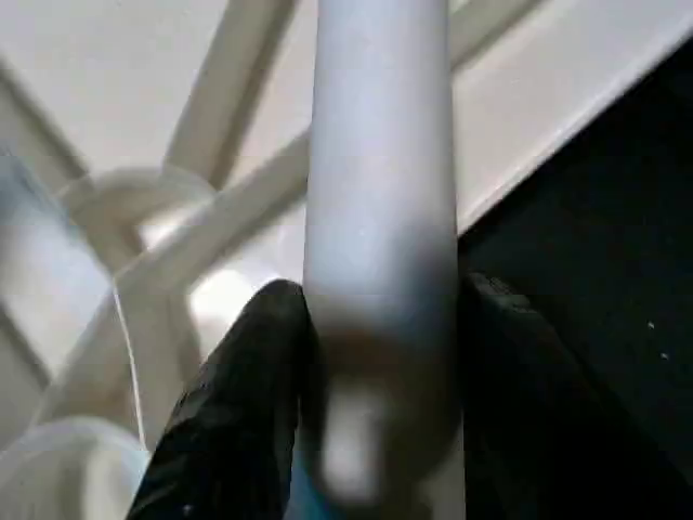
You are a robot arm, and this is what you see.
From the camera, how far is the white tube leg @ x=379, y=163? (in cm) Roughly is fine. ~10 centimeters
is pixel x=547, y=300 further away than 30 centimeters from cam nope
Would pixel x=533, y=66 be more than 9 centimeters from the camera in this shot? yep
